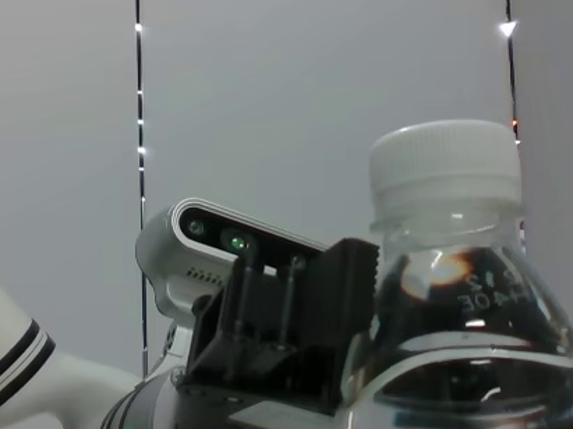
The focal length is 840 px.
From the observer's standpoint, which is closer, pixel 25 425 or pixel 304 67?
pixel 25 425

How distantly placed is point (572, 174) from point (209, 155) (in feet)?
1.169

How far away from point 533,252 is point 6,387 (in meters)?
0.608

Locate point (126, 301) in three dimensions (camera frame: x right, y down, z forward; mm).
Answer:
(-156, 85, 816)

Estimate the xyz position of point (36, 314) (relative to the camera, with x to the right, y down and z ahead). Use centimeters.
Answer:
(-23.6, 9.4, 79.4)

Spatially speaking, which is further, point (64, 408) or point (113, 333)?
point (113, 333)

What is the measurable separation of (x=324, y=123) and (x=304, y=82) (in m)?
0.047

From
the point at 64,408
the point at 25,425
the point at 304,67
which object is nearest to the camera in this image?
the point at 64,408

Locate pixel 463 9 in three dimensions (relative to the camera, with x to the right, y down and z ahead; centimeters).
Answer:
(19.3, -22.5, 93.4)

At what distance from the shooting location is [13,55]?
0.812 meters

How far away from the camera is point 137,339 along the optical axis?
2.678 ft

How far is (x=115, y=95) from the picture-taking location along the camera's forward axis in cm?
83.3

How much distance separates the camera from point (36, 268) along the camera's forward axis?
798 mm

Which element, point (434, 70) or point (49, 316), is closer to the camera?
point (49, 316)

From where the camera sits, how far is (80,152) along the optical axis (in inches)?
32.26

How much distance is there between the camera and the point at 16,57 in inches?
32.01

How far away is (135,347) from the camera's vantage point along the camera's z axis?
815 millimetres

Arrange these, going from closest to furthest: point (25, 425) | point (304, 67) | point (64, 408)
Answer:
point (64, 408) → point (25, 425) → point (304, 67)

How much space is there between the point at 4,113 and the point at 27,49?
0.220 ft

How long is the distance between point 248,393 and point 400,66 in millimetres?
665

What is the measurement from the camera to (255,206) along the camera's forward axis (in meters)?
0.856

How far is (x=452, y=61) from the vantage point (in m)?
0.924

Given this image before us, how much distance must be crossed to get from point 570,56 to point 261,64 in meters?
0.305
